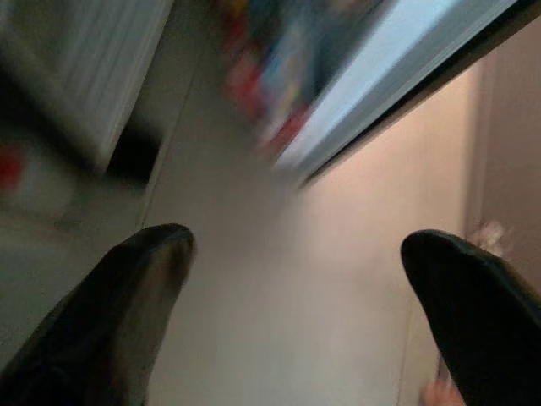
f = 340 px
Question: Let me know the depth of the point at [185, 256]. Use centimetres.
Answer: 9.7 centimetres.

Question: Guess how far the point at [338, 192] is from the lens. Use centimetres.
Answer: 76.1 centimetres.

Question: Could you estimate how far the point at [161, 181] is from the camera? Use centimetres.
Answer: 68.2 centimetres.

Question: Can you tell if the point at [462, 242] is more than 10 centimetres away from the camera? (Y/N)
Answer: N.

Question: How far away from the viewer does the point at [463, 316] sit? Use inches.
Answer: 3.0 inches.

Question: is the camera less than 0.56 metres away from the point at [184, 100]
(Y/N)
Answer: N.

